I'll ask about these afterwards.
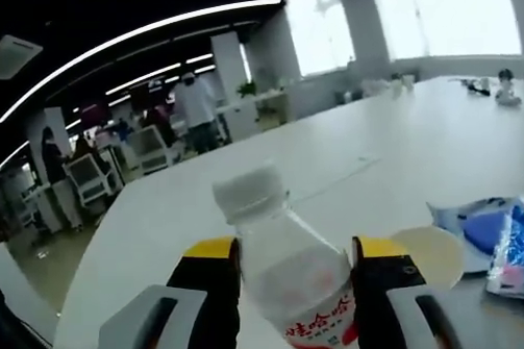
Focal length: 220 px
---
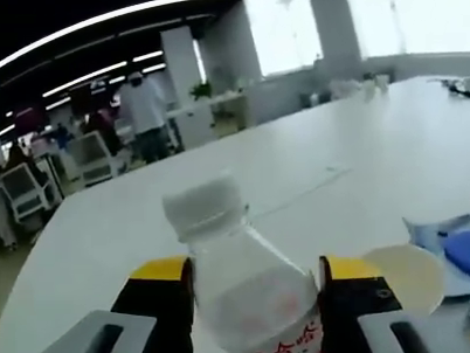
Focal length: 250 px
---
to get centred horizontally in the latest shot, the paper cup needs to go left.
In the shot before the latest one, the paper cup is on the right.
